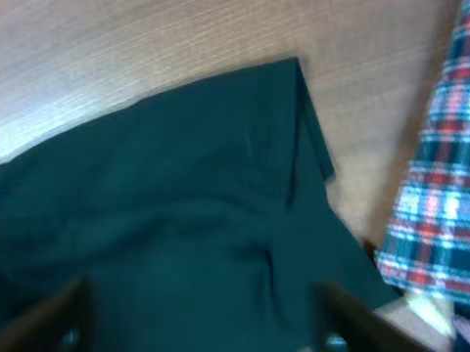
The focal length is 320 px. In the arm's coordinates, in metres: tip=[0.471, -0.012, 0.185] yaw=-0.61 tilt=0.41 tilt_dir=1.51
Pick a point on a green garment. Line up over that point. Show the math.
Green garment: at (164, 204)
Where the gripper would land: (256, 197)
Gap right in the picture: about -0.087 m
Gap up in the picture: about -0.011 m
Picture right, in the arm's axes = (cos(yaw), sin(yaw)) = (cos(-0.61), sin(-0.61)) = (0.820, -0.573)
Picture up, in the arm's axes = (-sin(yaw), cos(yaw)) = (0.573, 0.820)
Move = gap right * picture right + gap up * picture up = -0.087 * (0.820, -0.573) + (-0.011) * (0.573, 0.820) = (-0.078, 0.041) m
New position = tip + move = (0.471, -0.012) + (-0.078, 0.041) = (0.393, 0.029) m
Length of the move = sqrt((-0.078)^2 + 0.041^2) = 0.088 m
Already lined up (within 0.02 m)? 0.088 >= 0.02, so no
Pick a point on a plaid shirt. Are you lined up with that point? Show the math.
Plaid shirt: at (450, 254)
Where the gripper would land: (256, 197)
Gap right in the picture: about 0.137 m
Gap up in the picture: about -0.031 m
Picture right, in the arm's axes = (cos(yaw), sin(yaw)) = (cos(-0.61), sin(-0.61)) = (0.820, -0.573)
Picture up, in the arm's axes = (-sin(yaw), cos(yaw)) = (0.573, 0.820)
Move = gap right * picture right + gap up * picture up = 0.137 * (0.820, -0.573) + (-0.031) * (0.573, 0.820) = (0.095, -0.104) m
New position = tip + move = (0.471, -0.012) + (0.095, -0.104) = (0.566, -0.116) m
Length of the move = sqrt(0.095^2 + (-0.104)^2) = 0.141 m
Lined up (within 0.02 m)? 0.141 >= 0.02, so no
